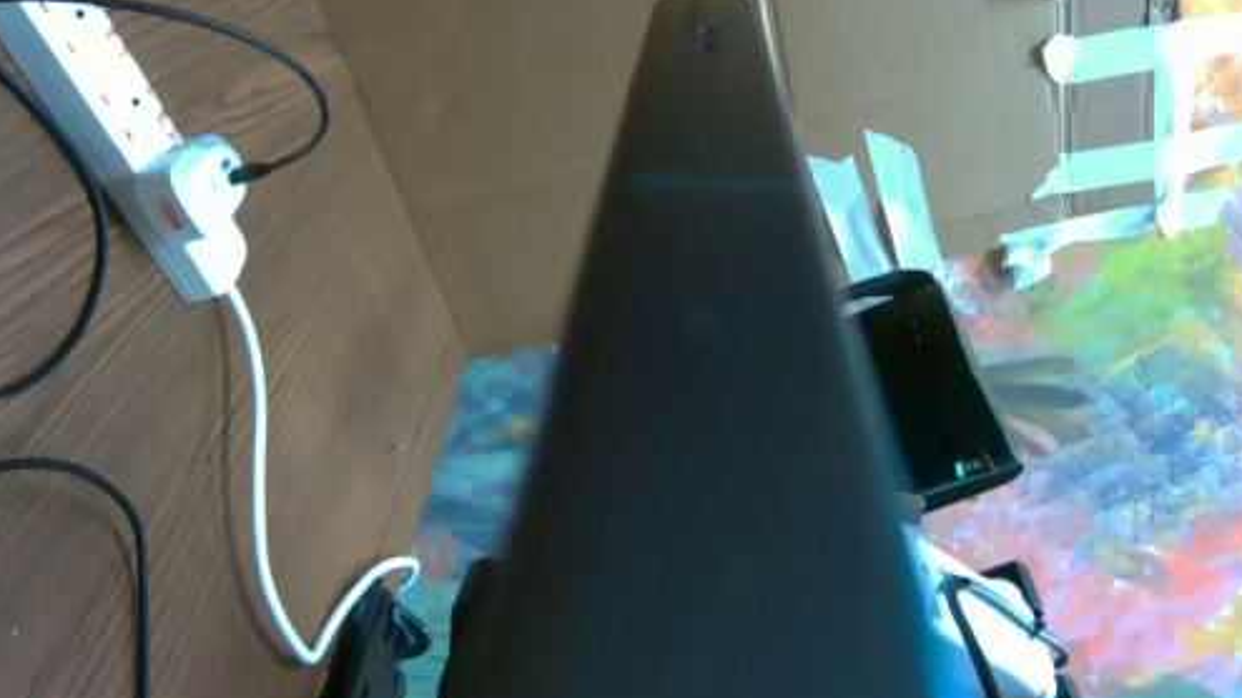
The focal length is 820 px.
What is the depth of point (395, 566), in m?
0.69
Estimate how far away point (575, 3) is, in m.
0.84
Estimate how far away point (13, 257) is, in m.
0.40
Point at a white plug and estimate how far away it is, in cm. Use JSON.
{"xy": [161, 174], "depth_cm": 45.9}
